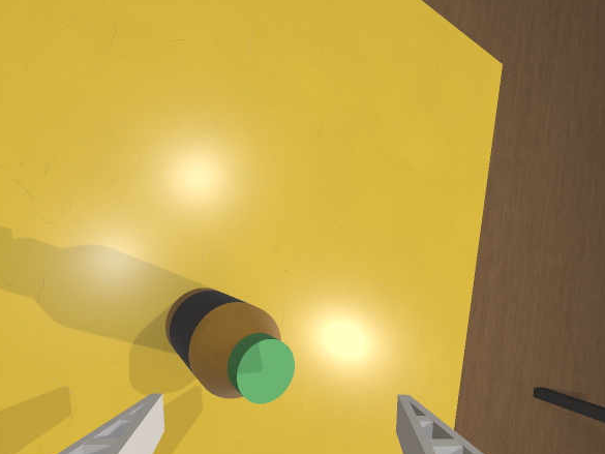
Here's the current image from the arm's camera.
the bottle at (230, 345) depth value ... 0.184m
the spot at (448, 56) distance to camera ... 0.418m
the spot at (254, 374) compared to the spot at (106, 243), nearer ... The spot at (254, 374)
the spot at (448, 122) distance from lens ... 0.416m
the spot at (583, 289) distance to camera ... 2.174m
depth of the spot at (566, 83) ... 2.104m
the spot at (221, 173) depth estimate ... 0.283m
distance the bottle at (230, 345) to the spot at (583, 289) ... 2.638m
